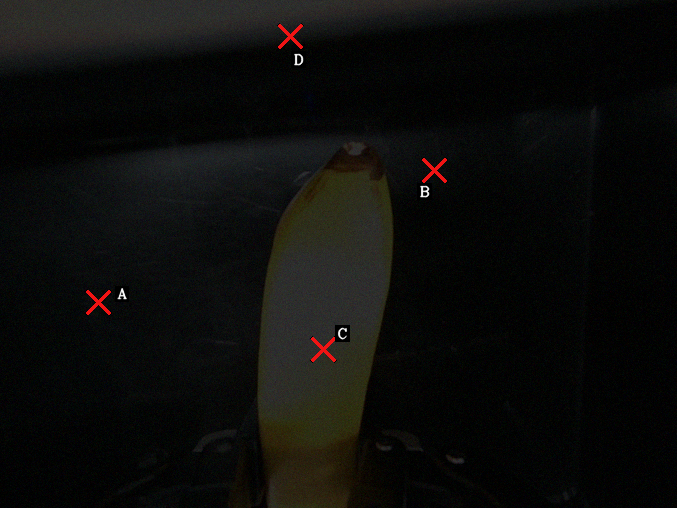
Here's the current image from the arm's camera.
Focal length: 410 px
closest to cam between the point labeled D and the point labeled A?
the point labeled D

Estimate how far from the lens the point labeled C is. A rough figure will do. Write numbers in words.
one hundred fourteen millimetres

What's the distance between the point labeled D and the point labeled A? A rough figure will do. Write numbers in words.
one hundred forty-nine millimetres

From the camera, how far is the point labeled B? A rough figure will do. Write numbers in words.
one hundred seventy-nine millimetres

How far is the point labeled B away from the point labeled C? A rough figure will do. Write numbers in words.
one hundred two millimetres

